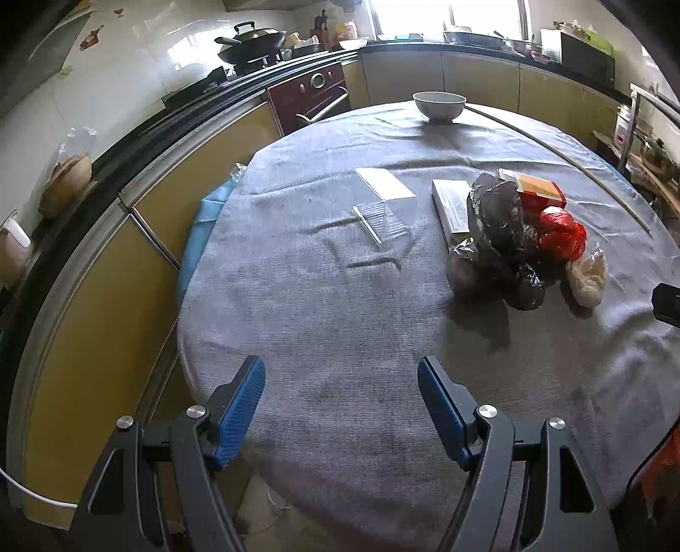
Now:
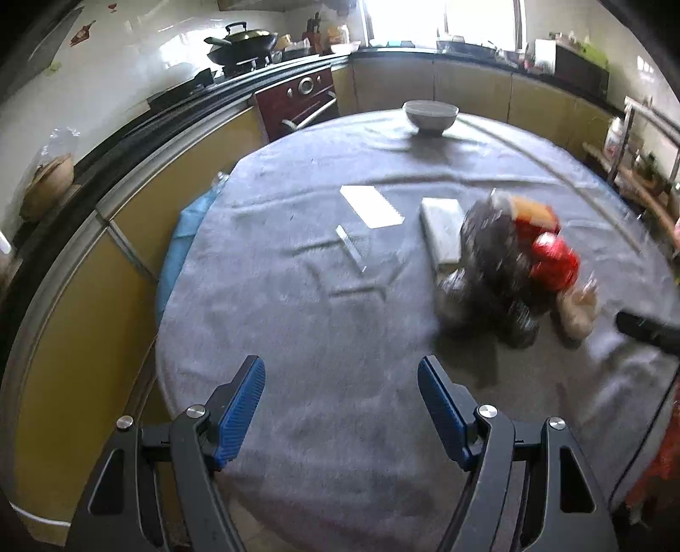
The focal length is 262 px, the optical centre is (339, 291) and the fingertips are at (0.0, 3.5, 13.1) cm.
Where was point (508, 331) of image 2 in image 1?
[517, 293]
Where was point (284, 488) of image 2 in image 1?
[301, 451]
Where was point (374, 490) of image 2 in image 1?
[391, 453]
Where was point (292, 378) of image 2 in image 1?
[311, 344]
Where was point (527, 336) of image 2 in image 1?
[535, 296]
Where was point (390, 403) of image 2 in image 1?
[407, 365]
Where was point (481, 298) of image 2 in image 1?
[490, 263]
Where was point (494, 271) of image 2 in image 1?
[500, 234]
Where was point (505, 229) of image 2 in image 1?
[509, 198]
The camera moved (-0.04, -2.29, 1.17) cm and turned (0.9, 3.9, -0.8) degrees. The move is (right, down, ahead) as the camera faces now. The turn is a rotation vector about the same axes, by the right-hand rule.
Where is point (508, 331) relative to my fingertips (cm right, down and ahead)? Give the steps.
Match in image 1: (517, 293)
Lens distortion: too large to triangulate
Estimated depth ≈ 14.8 cm
Right of the camera ≈ 11.4 cm
Down from the camera ≈ 2.7 cm
From the fingertips = (right, down, depth) - fingertips = (11.4, 2.7, 14.8) - (0.0, 3.5, 13.1) = (11.4, -0.8, 1.7) cm
Between the fingers? no
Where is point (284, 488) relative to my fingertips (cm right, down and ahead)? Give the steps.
Match in image 1: (301, 451)
Lens distortion: too large to triangulate
Estimated depth ≈ 14.4 cm
Right of the camera ≈ -3.9 cm
Down from the camera ≈ 14.0 cm
From the fingertips = (right, down, depth) - fingertips = (-3.9, 14.0, 14.4) - (0.0, 3.5, 13.1) = (-3.9, 10.5, 1.3) cm
Between the fingers? no
